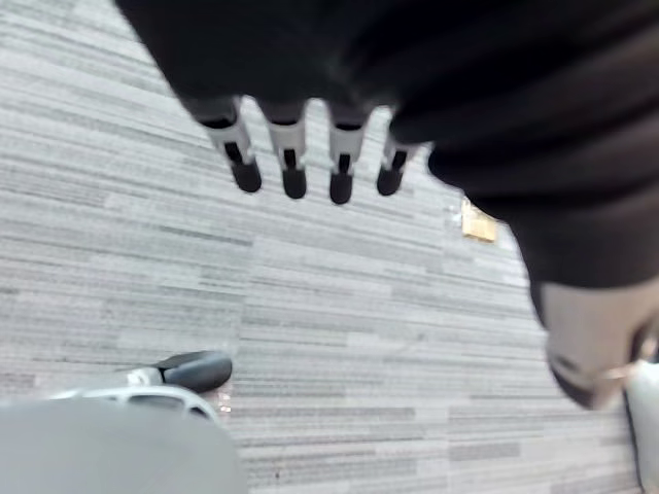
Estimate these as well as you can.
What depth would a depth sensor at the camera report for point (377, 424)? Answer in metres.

Approx. 0.628 meters.

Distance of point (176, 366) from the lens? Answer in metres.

Approx. 0.517 meters.

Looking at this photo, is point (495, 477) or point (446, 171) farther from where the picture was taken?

Point (495, 477).

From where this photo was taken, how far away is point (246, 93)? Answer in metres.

Approx. 0.071 meters.

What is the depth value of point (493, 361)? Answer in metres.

Approx. 0.764 meters.

